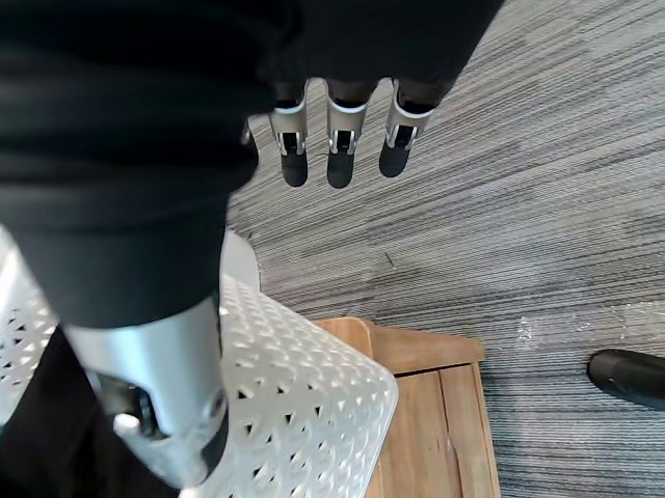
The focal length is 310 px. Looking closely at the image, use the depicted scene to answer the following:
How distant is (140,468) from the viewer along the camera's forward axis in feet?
0.31

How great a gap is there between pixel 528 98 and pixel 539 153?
0.416 ft

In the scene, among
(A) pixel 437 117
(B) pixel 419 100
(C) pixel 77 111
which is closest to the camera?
(C) pixel 77 111

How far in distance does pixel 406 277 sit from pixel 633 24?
648 mm

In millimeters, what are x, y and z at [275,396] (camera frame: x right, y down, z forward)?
(-20, 56, 129)

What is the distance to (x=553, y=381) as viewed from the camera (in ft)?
1.85

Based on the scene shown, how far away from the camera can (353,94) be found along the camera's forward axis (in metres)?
0.13

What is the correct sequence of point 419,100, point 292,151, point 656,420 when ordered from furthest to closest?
point 656,420 > point 292,151 > point 419,100

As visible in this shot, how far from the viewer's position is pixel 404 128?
0.15m

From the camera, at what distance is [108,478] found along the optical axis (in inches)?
3.60

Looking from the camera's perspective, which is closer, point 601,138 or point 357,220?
point 601,138

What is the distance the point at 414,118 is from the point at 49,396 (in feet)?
0.55

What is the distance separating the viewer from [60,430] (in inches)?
3.56

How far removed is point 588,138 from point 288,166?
0.68 metres

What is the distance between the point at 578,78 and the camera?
0.61 m

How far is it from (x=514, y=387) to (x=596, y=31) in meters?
0.71

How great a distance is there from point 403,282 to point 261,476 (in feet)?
2.14

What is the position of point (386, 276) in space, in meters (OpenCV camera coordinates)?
(0.150, 0.037, 0.762)

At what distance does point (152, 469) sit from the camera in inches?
3.34

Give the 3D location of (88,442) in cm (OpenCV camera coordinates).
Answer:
(-7.1, 5.5, 9.3)

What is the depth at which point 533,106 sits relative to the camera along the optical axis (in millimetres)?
641

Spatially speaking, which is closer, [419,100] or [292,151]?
[419,100]

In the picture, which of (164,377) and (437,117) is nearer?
(164,377)
